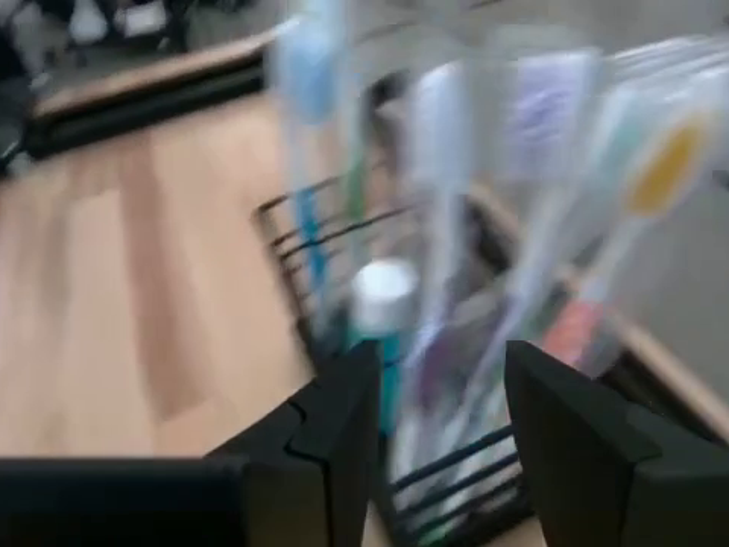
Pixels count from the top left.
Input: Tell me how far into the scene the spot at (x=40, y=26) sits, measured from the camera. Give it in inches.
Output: Close to 129 inches.
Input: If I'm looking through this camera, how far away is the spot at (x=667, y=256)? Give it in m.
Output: The spot at (x=667, y=256) sits about 1.41 meters away.
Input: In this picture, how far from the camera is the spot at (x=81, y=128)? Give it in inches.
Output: It's roughly 21 inches from the lens.
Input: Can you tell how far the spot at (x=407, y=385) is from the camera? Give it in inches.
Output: Maybe 7 inches.
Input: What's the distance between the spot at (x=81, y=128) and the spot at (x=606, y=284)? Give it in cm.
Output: Straight line: 56 centimeters.
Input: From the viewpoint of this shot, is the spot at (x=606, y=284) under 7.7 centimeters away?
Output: no
